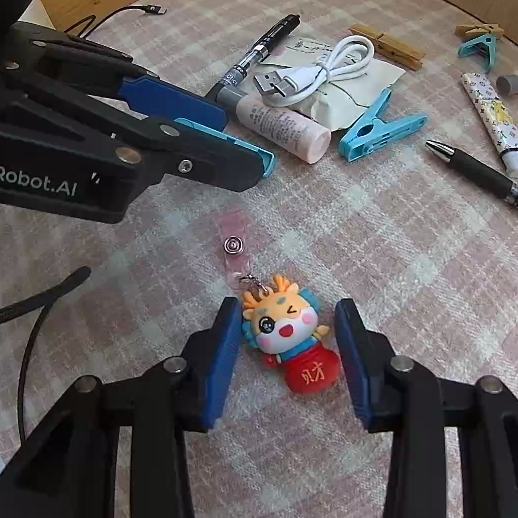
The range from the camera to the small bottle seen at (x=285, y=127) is 15 cm.
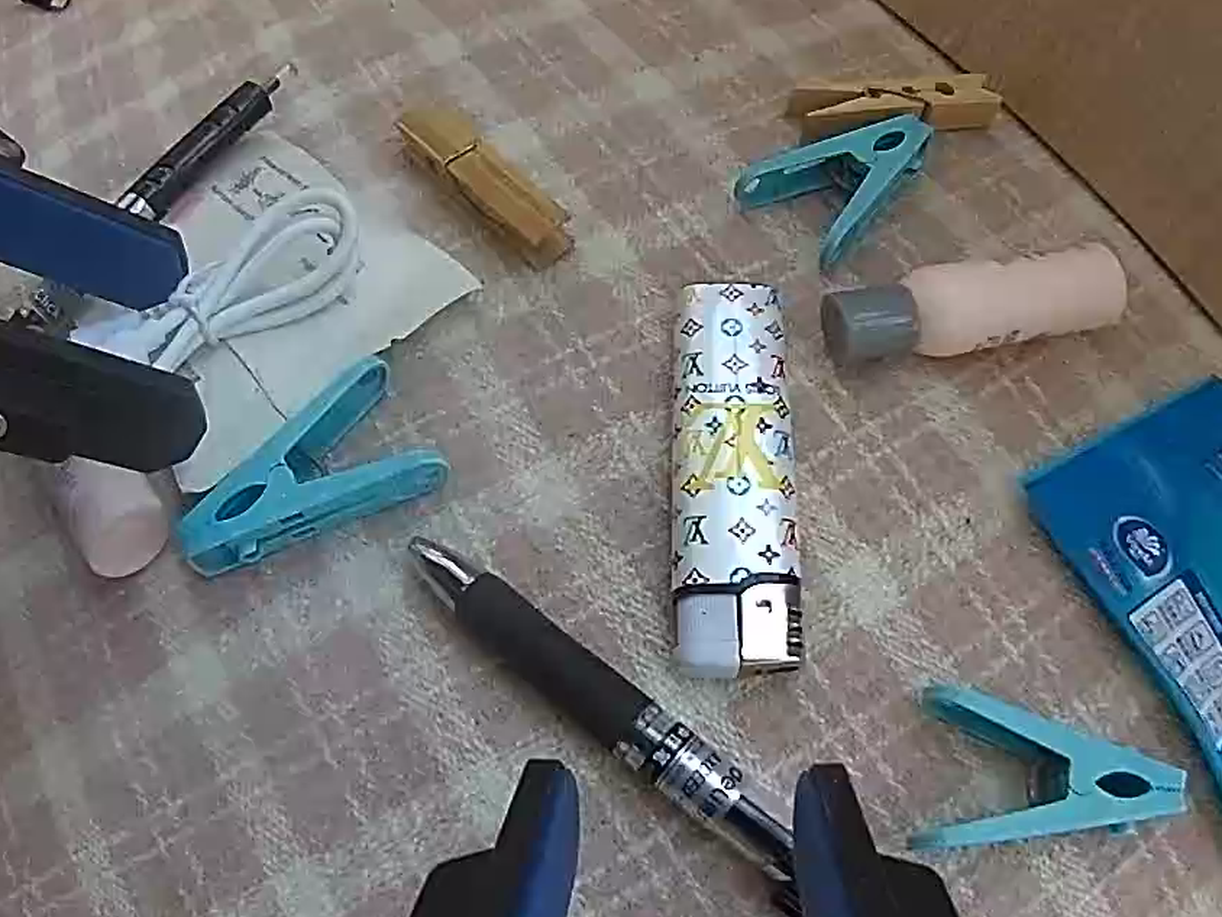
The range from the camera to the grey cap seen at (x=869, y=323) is 17 cm.
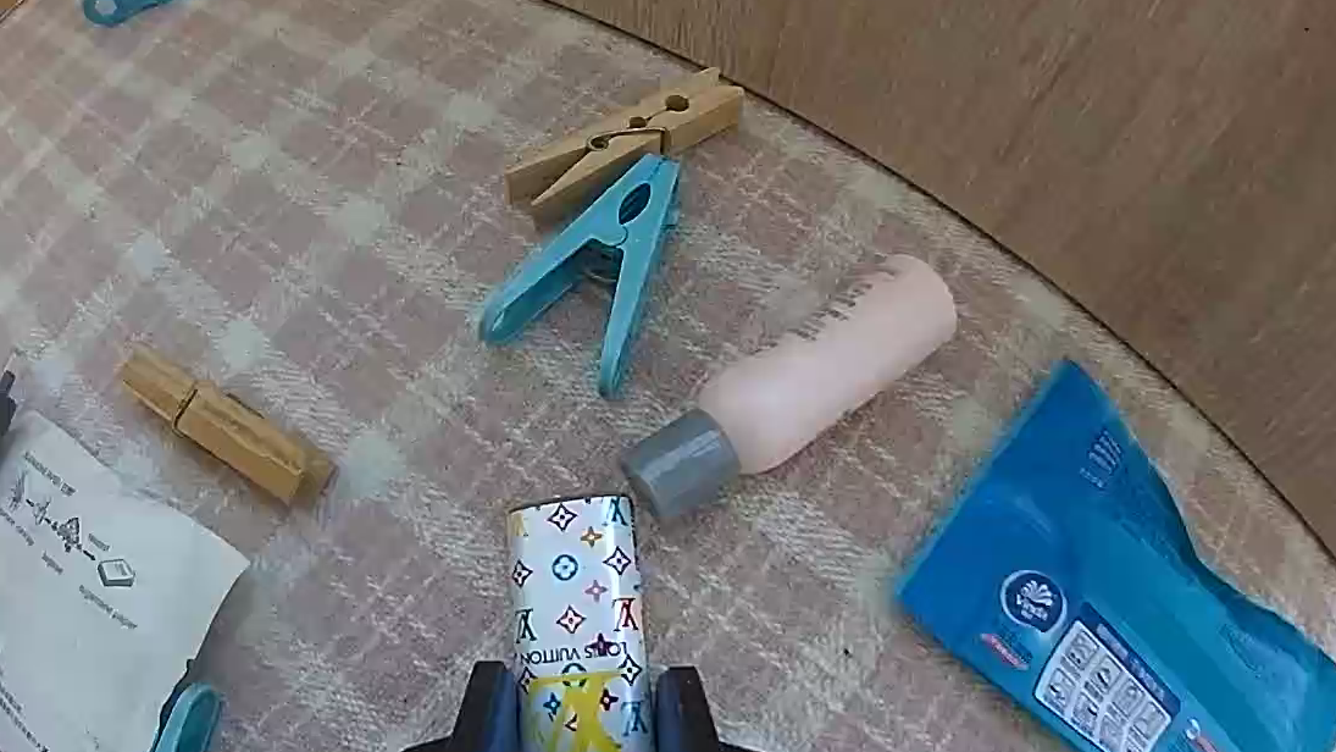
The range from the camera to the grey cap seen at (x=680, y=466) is 13 cm.
